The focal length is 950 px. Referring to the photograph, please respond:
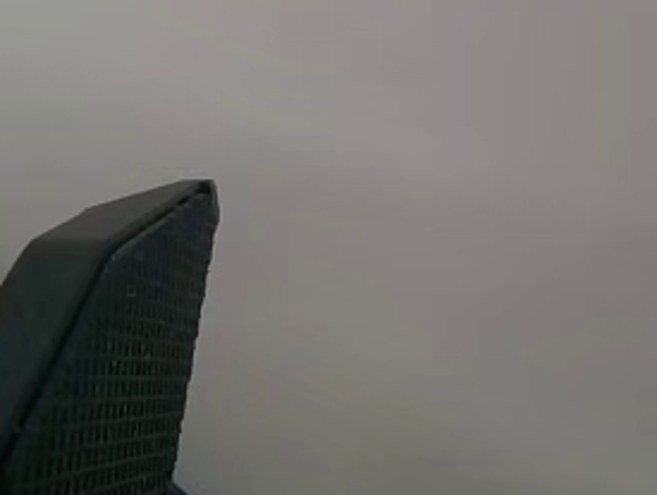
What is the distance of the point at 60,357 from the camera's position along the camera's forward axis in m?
0.067

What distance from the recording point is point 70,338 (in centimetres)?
6.9

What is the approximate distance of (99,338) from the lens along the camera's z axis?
2.89 inches

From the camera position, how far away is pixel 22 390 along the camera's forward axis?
0.065 m

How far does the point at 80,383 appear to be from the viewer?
70mm

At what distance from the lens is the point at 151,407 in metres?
0.085

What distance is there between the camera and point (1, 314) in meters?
0.072

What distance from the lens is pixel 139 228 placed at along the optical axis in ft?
0.280
